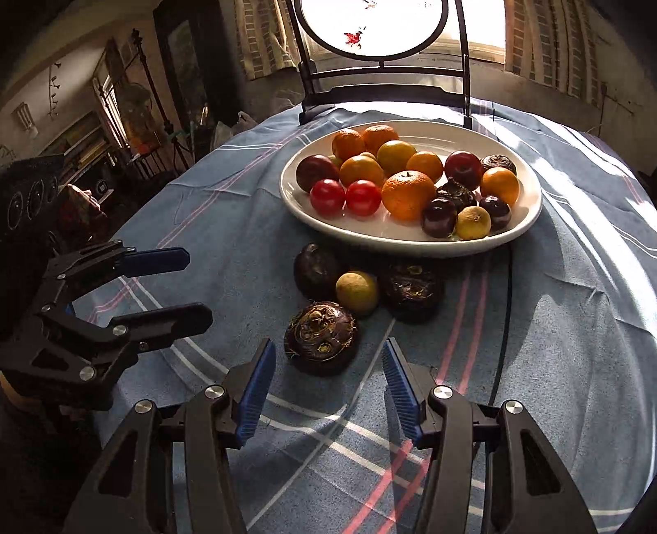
1. If a robot used the red fruit seen at (x=364, y=195)'s position as its estimate of where the dark plum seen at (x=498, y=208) is, which way would that estimate be off in the image, right or left?
Options: right | left
left
2. If this photo were mirrored left-to-right, would the red fruit seen at (x=364, y=195) then appear to the left of the dark plum?
Options: no | yes
no
